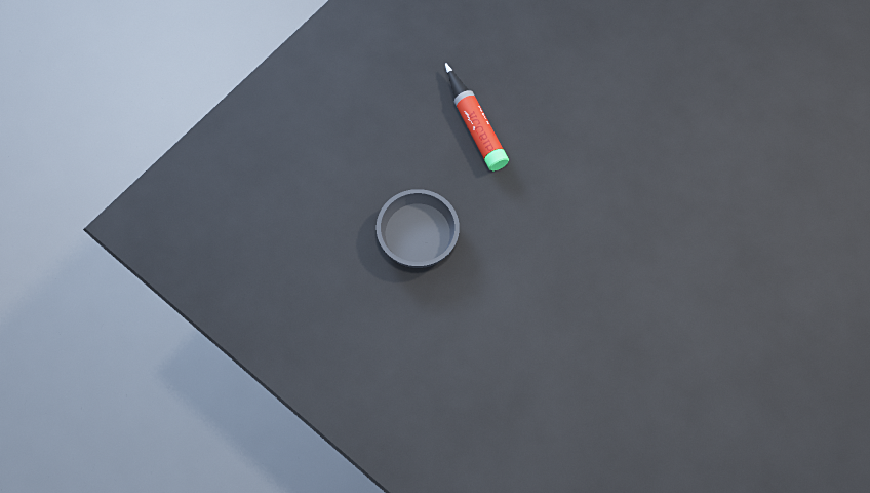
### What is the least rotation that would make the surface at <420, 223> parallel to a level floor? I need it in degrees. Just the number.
0

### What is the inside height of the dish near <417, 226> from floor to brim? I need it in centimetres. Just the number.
1.4

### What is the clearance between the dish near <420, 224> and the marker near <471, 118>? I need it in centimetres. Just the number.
5.1

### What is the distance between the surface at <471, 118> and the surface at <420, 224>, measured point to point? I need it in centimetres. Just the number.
10.5

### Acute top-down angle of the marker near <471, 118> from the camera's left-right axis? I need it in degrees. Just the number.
66

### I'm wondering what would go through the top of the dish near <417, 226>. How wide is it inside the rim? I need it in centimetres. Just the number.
6.1

